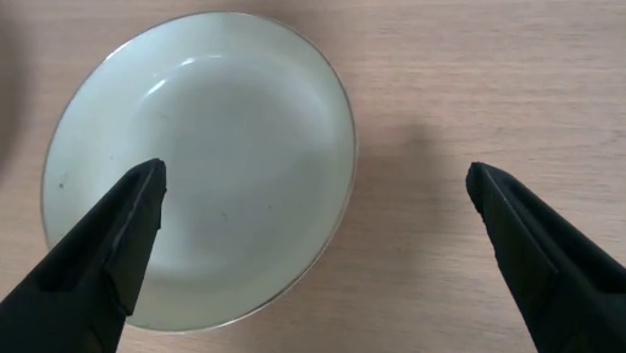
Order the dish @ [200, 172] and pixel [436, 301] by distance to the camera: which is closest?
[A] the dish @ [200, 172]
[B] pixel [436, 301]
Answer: B
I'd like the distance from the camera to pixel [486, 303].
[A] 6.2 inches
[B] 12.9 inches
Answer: A
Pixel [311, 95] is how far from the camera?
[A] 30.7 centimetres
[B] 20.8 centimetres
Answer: B
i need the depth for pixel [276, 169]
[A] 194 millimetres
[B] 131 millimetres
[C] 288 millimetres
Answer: A
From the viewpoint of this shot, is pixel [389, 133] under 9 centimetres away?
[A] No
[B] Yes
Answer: A
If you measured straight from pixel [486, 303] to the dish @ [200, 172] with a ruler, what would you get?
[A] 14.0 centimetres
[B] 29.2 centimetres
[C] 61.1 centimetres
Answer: A
